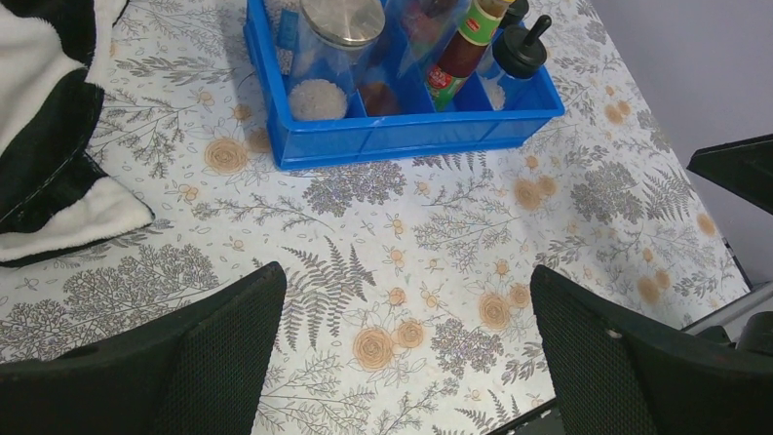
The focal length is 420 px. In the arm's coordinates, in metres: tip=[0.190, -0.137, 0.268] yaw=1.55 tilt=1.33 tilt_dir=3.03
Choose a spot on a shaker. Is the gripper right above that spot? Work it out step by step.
Shaker: pixel (339, 8)
Going straight down, the gripper lands at: (301, 356)
Gap right in the picture ≈ -0.023 m, ignoring height (the point only appears right of the landing spot because of the viewpoint)
Gap up in the picture ≈ 0.244 m
Picture right, in the arm's axes = (cos(yaw), sin(yaw)) = (cos(1.55), sin(1.55)) = (0.021, 1.000)
Picture up, in the arm's axes = (-sin(yaw), cos(yaw)) = (-1.000, 0.021)
Move = gap right × picture right + gap up × picture up = -0.023 × (0.021, 1.000) + 0.244 × (-1.000, 0.021) = (-0.244, -0.018) m
Goal = tip + move = (0.190, -0.137) + (-0.244, -0.018) = (-0.054, -0.155) m
Length of the move = √((-0.244)² + (-0.018)²) = 0.245 m
Lined up (within 0.02 m)? 0.245 ≥ 0.02, so no
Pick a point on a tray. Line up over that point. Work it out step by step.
Tray: pixel (314, 144)
Going straight down, the gripper lands at: (301, 356)
Gap right in the picture ≈ -0.018 m, ignoring height (the point only appears right of the landing spot because of the viewpoint)
Gap up in the picture ≈ 0.189 m
Picture right, in the arm's axes = (cos(yaw), sin(yaw)) = (cos(1.55), sin(1.55)) = (0.021, 1.000)
Picture up, in the arm's axes = (-sin(yaw), cos(yaw)) = (-1.000, 0.021)
Move = gap right × picture right + gap up × picture up = -0.018 × (0.021, 1.000) + 0.189 × (-1.000, 0.021) = (-0.189, -0.014) m
Goal = tip + move = (0.190, -0.137) + (-0.189, -0.014) = (0.001, -0.151) m
Length of the move = √((-0.189)² + (-0.014)²) = 0.190 m
Lined up already (within 0.02 m)? 0.190 ≥ 0.02, so no
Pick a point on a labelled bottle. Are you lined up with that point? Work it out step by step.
Labelled bottle: pixel (454, 66)
Going straight down, the gripper lands at: (301, 356)
Gap right in the picture ≈ 0.112 m
Gap up in the picture ≈ 0.291 m
Picture right, in the arm's axes = (cos(yaw), sin(yaw)) = (cos(1.55), sin(1.55)) = (0.021, 1.000)
Picture up, in the arm's axes = (-sin(yaw), cos(yaw)) = (-1.000, 0.021)
Move = gap right × picture right + gap up × picture up = 0.112 × (0.021, 1.000) + 0.291 × (-1.000, 0.021) = (-0.289, 0.118) m
Goal = tip + move = (0.190, -0.137) + (-0.289, 0.118) = (-0.099, -0.019) m
Length of the move = √((-0.289)² + 0.118²) = 0.312 m
Lined up (within 0.02 m)? 0.312 ≥ 0.02, so no
